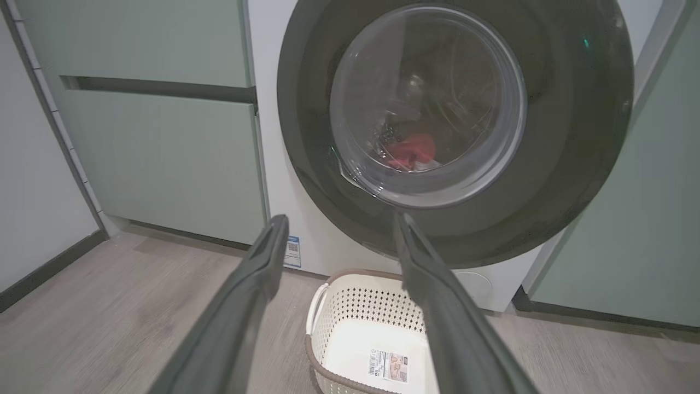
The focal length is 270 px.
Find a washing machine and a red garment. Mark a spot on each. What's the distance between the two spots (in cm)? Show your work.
Washing machine: at (445, 105), depth: about 47.4 cm
Red garment: at (412, 151), depth: about 53.5 cm
Gap in the image plane: about 8.5 cm
Depth gap = 53.5 - 47.4 = 6.1 cm
Straight-line distance = sqrt(gap in the image plane^2 + depth gap^2) = sqrt(8.5^2 + 6.1^2) = 10.5 cm
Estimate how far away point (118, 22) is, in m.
0.504
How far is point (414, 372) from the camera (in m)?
0.551
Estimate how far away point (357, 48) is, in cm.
44.9
